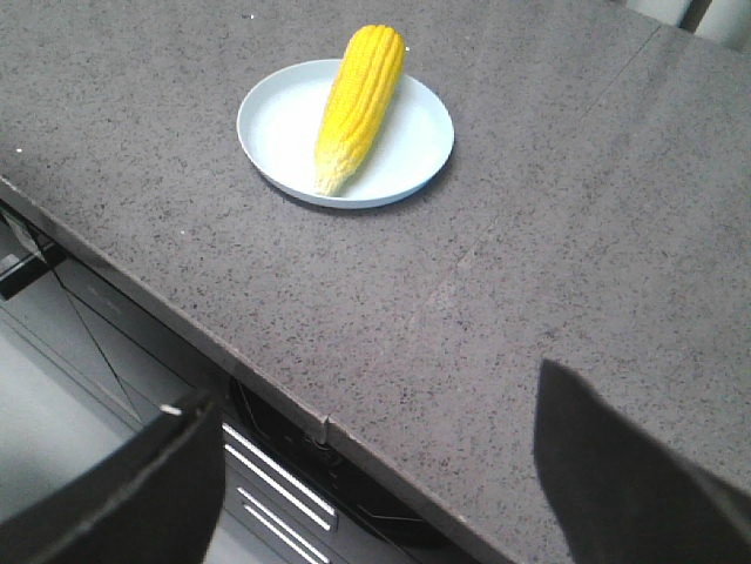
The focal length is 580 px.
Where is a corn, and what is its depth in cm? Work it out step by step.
Location: (369, 73)
Edge pixels: (327, 100), (382, 121)
Size in the image = sqrt((382 - 327)**2 + (121 - 100)**2) = 59 px
Physical size ~ 4.8 cm
Depth = focal length * physical size / size in the image = 580 * 4.8 / 59 = 47.2 cm
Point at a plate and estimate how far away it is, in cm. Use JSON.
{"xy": [279, 114], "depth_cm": 51.5}
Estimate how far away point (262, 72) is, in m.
0.556
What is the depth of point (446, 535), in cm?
34.4
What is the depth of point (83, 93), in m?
0.516
